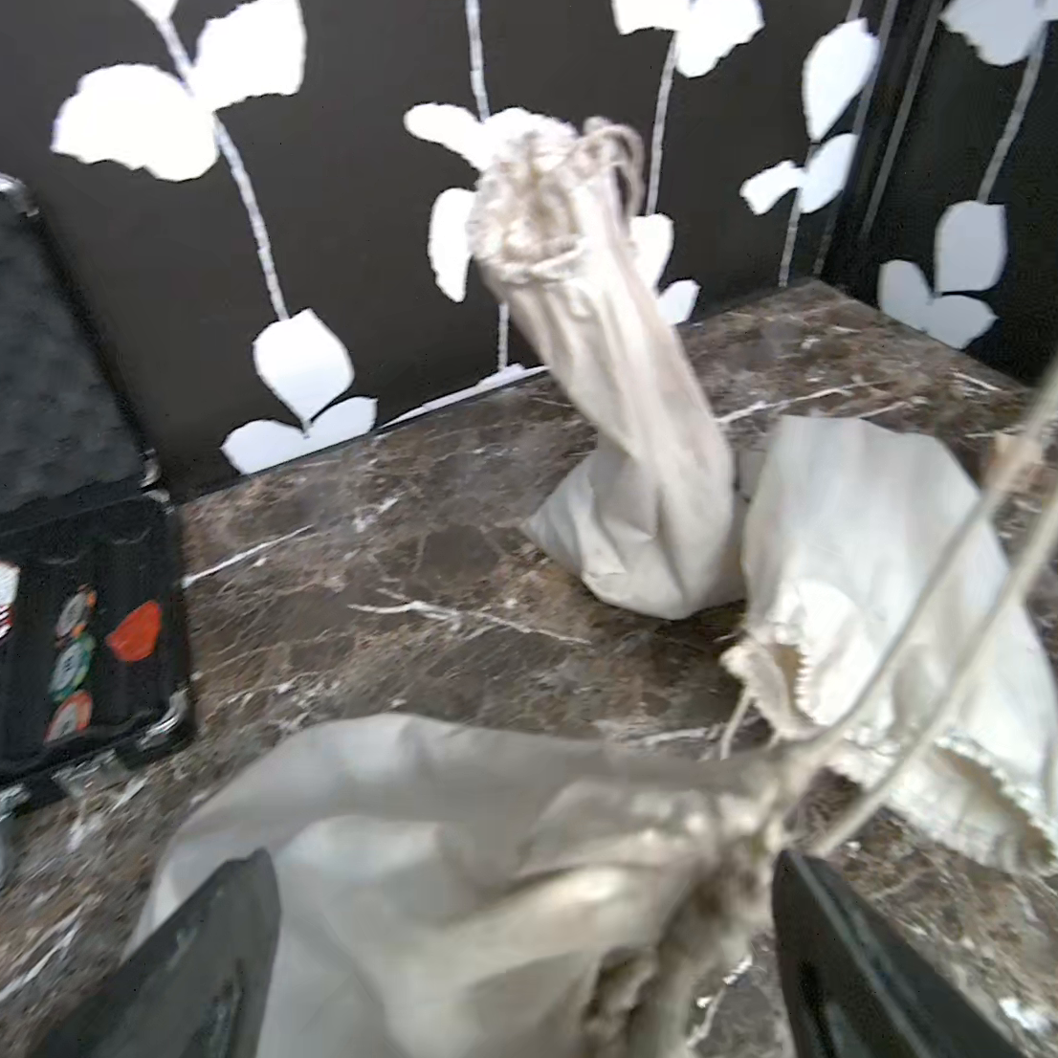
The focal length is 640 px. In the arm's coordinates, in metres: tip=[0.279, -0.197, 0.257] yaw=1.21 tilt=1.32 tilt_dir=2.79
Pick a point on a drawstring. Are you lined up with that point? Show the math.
Drawstring: at (770, 807)
Going straight down, the gripper lands: below the image
Offset right in the image ≈ 0.043 m
Offset up in the image ≈ 0.015 m
Image right, in the arm's axes = (cos(yaw), sin(yaw)) = (cos(1.21), sin(1.21)) = (0.353, 0.936)
Image up, in the arm's axes = (-sin(yaw), cos(yaw)) = (-0.936, 0.353)
Move = offset right * image right + offset up * image up = 0.043 * (0.353, 0.936) + 0.015 * (-0.936, 0.353) = (0.001, 0.046) m
New position = tip + move = (0.279, -0.197) + (0.001, 0.046) = (0.280, -0.151) m
Length of the move = sqrt(0.001^2 + 0.046^2) = 0.046 m
Lined up (within 0.02 m)? 0.046 >= 0.02, so no
